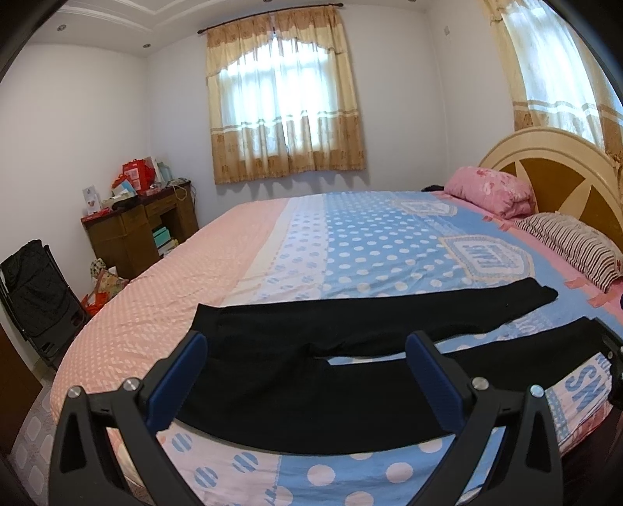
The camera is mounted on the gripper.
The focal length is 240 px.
**Question:** Work out which of the bed seen at (389, 249) and the pink pillow seen at (491, 191) is closer to the camera.
**Answer:** The bed

**Question:** Is the spot at pixel (462, 188) more in the foreground than the wooden desk seen at (136, 230)? Answer yes or no.
**Answer:** Yes

**Question:** what is distance of the spot at pixel (324, 185) to the camera
Measure in m.
**Answer:** Roughly 2.303 m

**Question:** From the camera, how far is the spot at pixel (447, 419)? Measure in m.
**Answer:** Roughly 0.063 m

